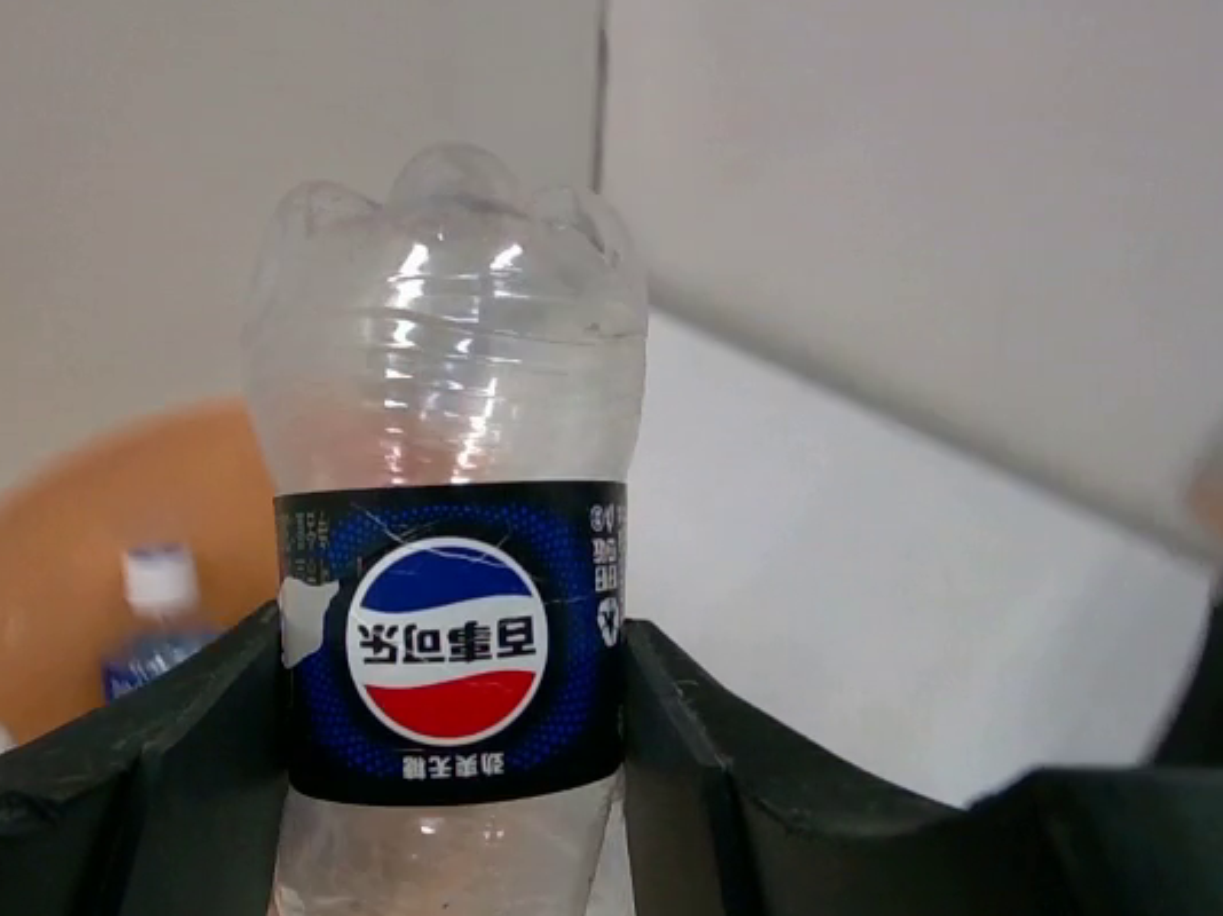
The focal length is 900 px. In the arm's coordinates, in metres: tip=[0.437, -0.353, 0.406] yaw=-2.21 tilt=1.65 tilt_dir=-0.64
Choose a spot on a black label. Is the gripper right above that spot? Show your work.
Black label: pixel (452, 614)
Spot straight below the gripper: (458, 633)
Offset right in the picture ≈ 0.002 m
Offset up in the picture ≈ -0.017 m, ignoring height (the point only appears above the landing spot because of the viewpoint)
Picture right, in the arm's axes = (cos(yaw), sin(yaw)) = (cos(-2.21), sin(-2.21)) = (-0.597, -0.803)
Picture up, in the arm's axes = (-sin(yaw), cos(yaw)) = (0.803, -0.597)
Move = offset right * picture right + offset up * picture up = 0.002 * (-0.597, -0.803) + (-0.017) * (0.803, -0.597) = (-0.015, 0.009) m
Target = tip + move = (0.437, -0.353) + (-0.015, 0.009) = (0.422, -0.344) m
Length of the move = sqrt((-0.015)^2 + 0.009^2) = 0.017 m
Lined up (within 0.02 m)? 0.017 < 0.02, so yes
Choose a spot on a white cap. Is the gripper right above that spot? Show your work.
White cap: pixel (161, 582)
Spot straight below the gripper: (458, 633)
Offset right in the picture ≈ -0.148 m
Offset up in the picture ≈ 0.169 m
Picture right, in the arm's axes = (cos(yaw), sin(yaw)) = (cos(-2.21), sin(-2.21)) = (-0.597, -0.803)
Picture up, in the arm's axes = (-sin(yaw), cos(yaw)) = (0.803, -0.597)
Move = offset right * picture right + offset up * picture up = -0.148 * (-0.597, -0.803) + 0.169 * (0.803, -0.597) = (0.224, 0.018) m
Target = tip + move = (0.437, -0.353) + (0.224, 0.018) = (0.661, -0.335) m
Length of the move = sqrt(0.224^2 + 0.018^2) = 0.225 m
Lined up (within 0.02 m)? 0.225 >= 0.02, so no
